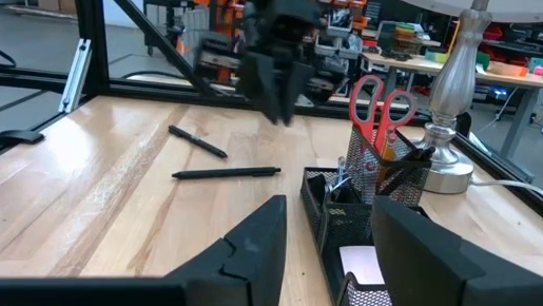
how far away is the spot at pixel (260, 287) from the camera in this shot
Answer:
2.6 in
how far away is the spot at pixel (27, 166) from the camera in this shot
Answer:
17.2 in
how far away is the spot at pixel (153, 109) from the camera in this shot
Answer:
26.2 in
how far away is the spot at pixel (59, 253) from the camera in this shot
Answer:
12.2 in
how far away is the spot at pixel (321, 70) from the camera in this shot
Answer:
16.7 in
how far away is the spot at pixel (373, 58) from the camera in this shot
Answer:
87.0 in
